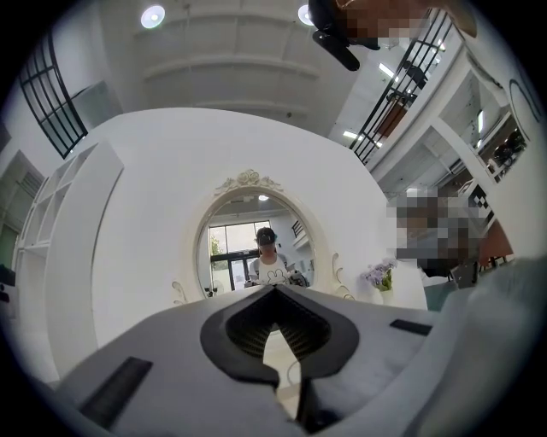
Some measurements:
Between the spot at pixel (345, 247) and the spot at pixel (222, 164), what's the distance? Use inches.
29.5 inches

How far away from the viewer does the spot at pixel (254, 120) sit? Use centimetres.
98.9 centimetres

